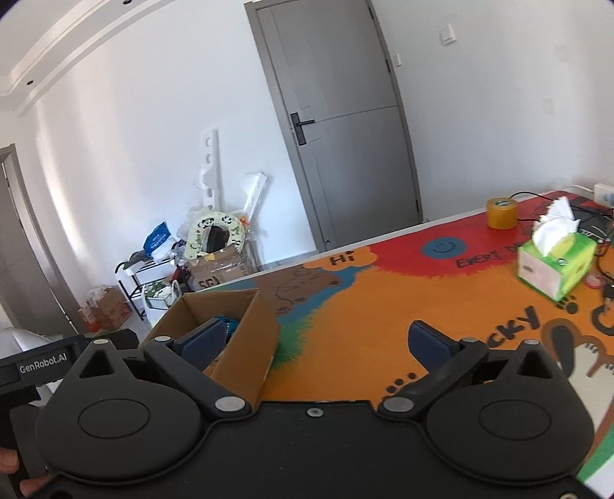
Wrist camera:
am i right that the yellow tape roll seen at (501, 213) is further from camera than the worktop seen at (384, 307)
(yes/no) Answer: Yes.
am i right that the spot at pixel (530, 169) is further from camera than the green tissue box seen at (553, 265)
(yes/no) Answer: Yes.
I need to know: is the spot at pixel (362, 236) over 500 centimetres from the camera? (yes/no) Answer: No.
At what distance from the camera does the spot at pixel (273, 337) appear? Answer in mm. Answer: Approx. 383 millimetres.
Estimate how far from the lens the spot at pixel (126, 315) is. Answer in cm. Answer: Approx. 212.9 centimetres.
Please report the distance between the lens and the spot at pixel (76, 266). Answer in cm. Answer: Approx. 203.8 centimetres.
